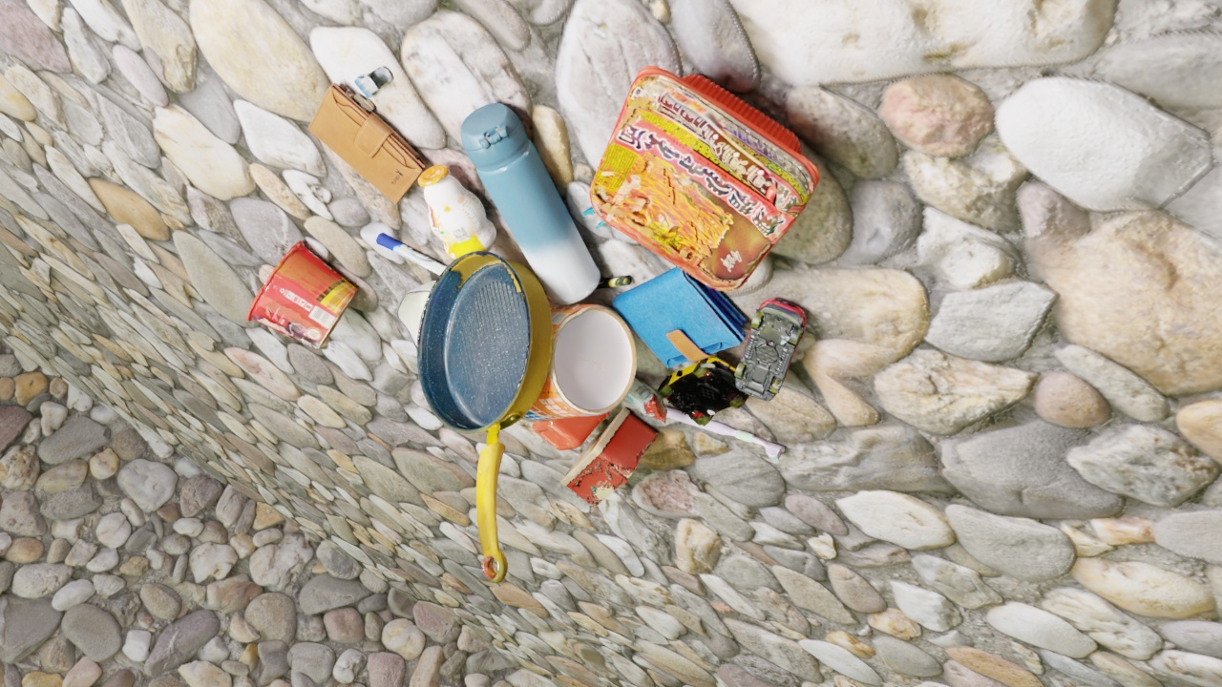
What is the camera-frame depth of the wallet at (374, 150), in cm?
99.0
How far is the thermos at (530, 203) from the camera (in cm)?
89.7
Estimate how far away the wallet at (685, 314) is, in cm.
93.7
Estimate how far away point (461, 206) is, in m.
0.94
